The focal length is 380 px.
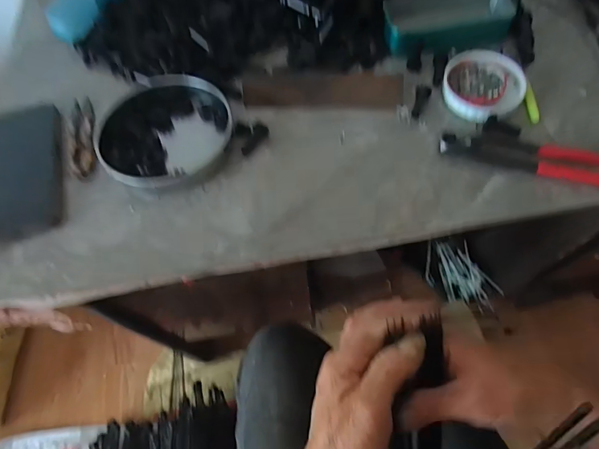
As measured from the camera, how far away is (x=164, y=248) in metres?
0.39

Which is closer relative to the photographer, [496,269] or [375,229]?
[375,229]

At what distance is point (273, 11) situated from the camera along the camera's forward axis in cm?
52.6

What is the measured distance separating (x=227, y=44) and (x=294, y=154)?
188 millimetres

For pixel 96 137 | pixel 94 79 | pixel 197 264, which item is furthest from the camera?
pixel 94 79

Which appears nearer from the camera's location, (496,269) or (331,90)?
(331,90)

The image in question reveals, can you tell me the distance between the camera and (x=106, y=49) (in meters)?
0.52

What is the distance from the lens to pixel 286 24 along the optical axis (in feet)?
1.71

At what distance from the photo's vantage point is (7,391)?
3.564ft

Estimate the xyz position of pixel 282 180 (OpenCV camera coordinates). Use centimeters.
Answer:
(-1.7, -4.5, 41.1)

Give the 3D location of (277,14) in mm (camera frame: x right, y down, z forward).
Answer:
(-27, -276, 524)

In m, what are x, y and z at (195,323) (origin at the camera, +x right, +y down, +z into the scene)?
(-0.275, 0.267, 1.025)

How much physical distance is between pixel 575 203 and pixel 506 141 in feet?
0.31

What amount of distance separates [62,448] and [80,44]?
1.02 m

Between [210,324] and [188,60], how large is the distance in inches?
28.96

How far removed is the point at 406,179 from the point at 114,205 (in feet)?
1.00

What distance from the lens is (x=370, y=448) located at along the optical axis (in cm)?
22.3

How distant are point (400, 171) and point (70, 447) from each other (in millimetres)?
1142

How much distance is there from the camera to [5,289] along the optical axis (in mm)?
378

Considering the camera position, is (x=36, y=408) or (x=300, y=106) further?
(x=36, y=408)

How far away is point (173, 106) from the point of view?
468 mm

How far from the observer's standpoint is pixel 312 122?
1.463 ft

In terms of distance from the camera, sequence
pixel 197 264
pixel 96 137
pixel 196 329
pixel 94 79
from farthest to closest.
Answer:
pixel 196 329 → pixel 94 79 → pixel 96 137 → pixel 197 264
